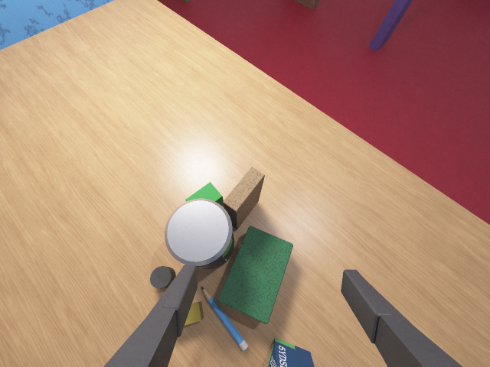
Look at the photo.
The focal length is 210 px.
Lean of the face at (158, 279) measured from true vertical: 90 degrees
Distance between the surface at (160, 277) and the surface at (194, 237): 11.1 cm
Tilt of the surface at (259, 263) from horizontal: 0 degrees
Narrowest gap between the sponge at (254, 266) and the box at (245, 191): 1.6 cm
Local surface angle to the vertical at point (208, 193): 90 degrees
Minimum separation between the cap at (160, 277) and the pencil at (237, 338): 4.0 cm
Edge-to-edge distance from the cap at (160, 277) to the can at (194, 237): 2.7 cm
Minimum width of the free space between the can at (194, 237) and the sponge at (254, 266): 0.9 cm
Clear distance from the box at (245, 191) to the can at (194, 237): 0.5 cm
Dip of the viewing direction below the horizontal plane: 66 degrees
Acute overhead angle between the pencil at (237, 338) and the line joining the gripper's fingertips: 47 degrees
